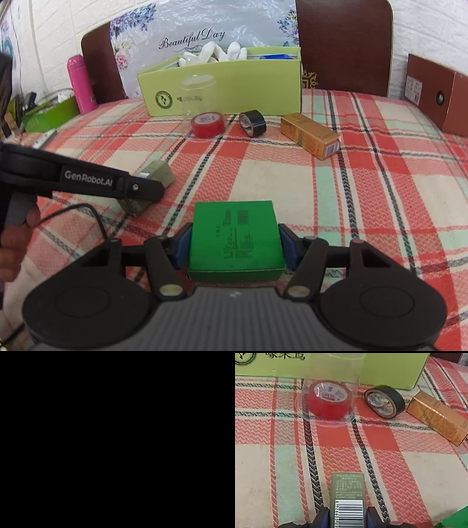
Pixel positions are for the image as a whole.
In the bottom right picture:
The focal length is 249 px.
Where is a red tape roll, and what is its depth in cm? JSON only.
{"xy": [328, 396], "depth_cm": 23.7}
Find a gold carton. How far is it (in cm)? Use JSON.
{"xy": [440, 418], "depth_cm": 28.0}
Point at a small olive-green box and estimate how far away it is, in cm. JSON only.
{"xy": [348, 513], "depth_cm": 14.0}
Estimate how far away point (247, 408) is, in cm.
23.2
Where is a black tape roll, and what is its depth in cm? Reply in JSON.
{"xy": [383, 400], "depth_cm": 26.8}
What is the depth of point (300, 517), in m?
0.170
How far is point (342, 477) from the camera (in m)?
0.160
